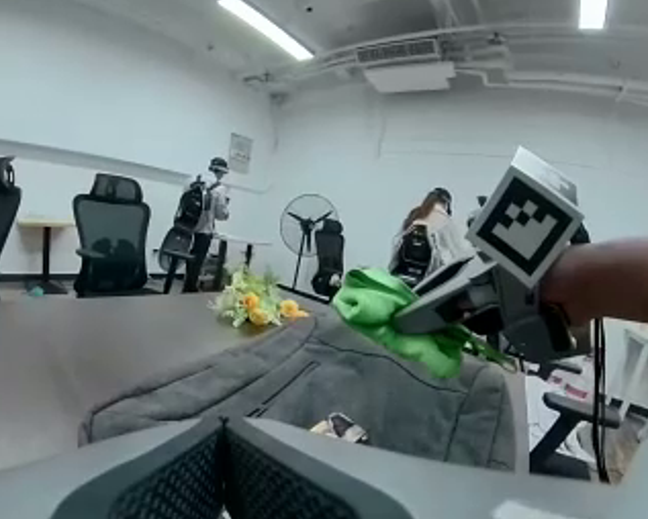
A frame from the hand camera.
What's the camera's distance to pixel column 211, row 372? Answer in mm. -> Its depth is about 305 mm.
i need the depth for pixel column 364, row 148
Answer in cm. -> It's roughly 396.0 cm from the lens.
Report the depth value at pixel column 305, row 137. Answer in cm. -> Roughly 435.3 cm.
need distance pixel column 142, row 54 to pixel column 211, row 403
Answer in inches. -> I get 149.6 in.
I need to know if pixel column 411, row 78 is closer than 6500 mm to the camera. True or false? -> true
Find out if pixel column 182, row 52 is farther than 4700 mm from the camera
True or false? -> false
